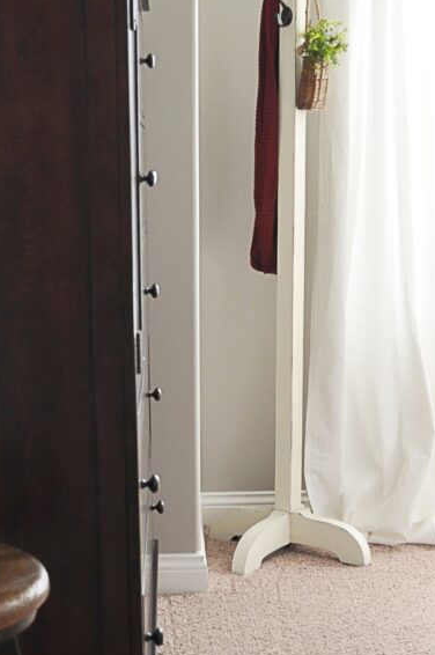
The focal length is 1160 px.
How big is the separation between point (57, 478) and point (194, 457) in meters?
1.39

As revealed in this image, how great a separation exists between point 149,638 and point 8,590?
2.52ft

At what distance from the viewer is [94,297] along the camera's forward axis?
1711 millimetres

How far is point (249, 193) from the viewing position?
3.72 metres

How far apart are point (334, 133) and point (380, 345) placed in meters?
0.69

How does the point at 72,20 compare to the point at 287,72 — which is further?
the point at 287,72

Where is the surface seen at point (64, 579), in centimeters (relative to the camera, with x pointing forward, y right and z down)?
(177, -23, 38)

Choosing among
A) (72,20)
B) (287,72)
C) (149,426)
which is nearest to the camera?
(72,20)

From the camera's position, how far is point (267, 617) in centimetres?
301

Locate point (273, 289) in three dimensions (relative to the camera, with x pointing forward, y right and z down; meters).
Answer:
(3.78, 0.18, -0.12)

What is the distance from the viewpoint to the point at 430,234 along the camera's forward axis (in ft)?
11.9

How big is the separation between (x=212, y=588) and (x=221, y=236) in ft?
3.75

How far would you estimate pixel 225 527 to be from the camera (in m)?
3.65

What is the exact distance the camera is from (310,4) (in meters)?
3.52

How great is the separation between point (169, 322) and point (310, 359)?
0.76 m

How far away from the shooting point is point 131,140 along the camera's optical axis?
171cm

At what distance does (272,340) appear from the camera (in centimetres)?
380

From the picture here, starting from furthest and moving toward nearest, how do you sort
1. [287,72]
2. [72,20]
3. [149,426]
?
[287,72] > [149,426] > [72,20]

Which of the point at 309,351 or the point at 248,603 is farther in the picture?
the point at 309,351

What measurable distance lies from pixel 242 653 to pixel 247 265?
139 centimetres

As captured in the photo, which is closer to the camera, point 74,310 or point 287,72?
point 74,310

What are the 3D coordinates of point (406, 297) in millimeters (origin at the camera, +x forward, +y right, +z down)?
(3652, 598, -93)

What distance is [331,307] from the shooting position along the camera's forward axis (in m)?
3.63
